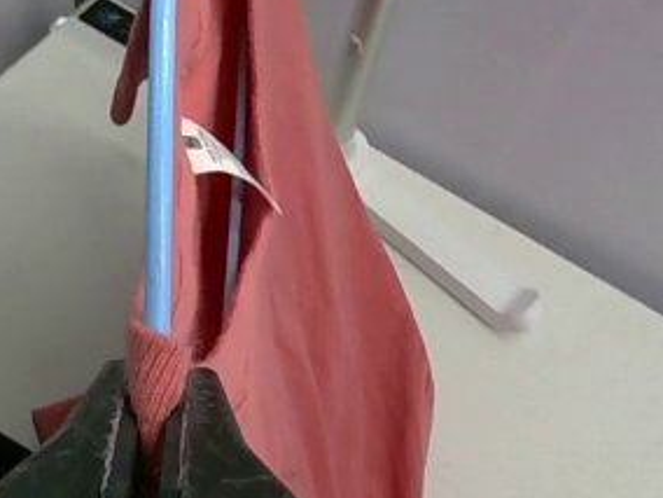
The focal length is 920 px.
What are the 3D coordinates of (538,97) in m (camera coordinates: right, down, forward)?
(0.134, -0.100, 0.636)

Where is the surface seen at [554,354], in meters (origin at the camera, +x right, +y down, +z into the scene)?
(0.150, 0.072, 0.651)

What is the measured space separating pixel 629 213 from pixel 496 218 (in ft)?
0.319

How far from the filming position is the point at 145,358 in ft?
0.425

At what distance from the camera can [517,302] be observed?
638mm

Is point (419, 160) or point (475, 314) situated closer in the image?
point (475, 314)

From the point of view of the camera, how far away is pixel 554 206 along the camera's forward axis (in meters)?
0.694

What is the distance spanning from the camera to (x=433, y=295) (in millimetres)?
655

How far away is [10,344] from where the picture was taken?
0.558m

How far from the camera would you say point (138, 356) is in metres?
0.130

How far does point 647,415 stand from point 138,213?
370 millimetres

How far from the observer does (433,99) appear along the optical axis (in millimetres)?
679

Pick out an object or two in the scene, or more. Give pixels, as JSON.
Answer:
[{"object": "blue wire", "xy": [162, 64]}, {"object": "t-shirt", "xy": [323, 274]}]

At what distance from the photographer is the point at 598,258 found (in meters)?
0.707

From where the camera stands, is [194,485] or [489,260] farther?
[489,260]

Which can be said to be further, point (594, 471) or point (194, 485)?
point (594, 471)

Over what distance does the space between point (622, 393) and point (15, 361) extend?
40.3 cm

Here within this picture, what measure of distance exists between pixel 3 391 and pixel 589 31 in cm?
41.9
